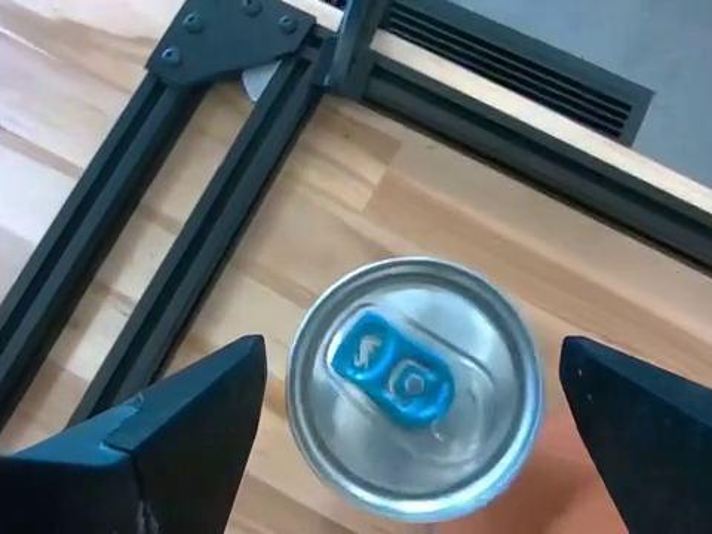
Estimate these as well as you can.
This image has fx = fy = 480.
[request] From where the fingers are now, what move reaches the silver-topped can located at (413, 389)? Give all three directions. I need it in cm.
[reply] Left: 0.2 cm / down: 0.1 cm / back: 1.2 cm
